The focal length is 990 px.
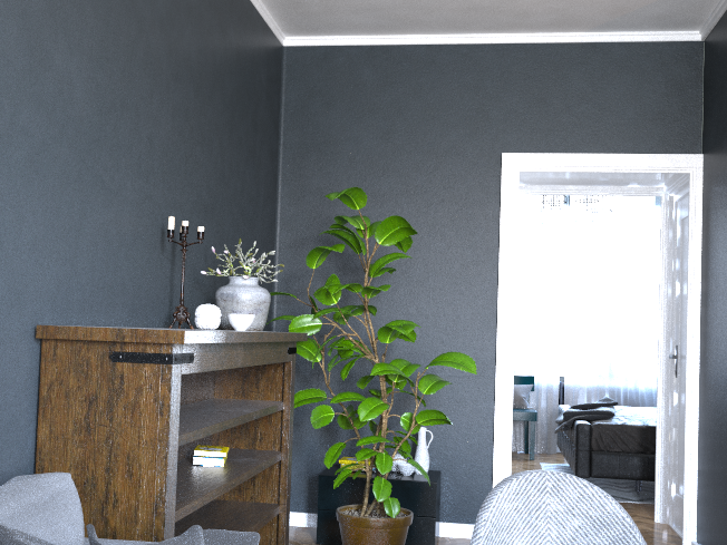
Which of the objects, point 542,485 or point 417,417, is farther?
point 417,417

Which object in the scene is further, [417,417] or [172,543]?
[417,417]

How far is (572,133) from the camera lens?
19.4 ft

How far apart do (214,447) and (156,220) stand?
0.99 meters

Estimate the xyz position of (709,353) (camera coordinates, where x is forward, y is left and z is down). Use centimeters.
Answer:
(544, -187, 44)

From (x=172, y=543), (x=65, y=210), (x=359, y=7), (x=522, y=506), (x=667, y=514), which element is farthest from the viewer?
(x=667, y=514)

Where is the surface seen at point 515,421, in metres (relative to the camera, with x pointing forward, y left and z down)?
(10.28, -1.57, 1.54)

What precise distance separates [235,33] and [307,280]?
1652mm

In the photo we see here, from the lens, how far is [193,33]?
4335mm

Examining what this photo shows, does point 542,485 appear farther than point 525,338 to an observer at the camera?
No

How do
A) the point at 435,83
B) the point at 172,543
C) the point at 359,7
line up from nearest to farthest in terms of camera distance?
the point at 172,543, the point at 359,7, the point at 435,83

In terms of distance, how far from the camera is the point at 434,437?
590 centimetres

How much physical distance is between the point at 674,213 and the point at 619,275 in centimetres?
369

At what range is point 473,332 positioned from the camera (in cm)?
591

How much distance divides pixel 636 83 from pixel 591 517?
3726 millimetres

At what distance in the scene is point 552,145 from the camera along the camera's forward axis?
5919 mm

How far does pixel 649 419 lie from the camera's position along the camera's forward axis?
25.4 feet

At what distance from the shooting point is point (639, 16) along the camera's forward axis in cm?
560

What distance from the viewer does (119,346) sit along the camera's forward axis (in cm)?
285

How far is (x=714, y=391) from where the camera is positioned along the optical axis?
5.31 meters

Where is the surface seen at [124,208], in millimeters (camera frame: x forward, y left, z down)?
(3566, 871, -231)

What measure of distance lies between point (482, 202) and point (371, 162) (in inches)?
28.1

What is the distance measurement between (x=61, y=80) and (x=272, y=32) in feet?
9.83
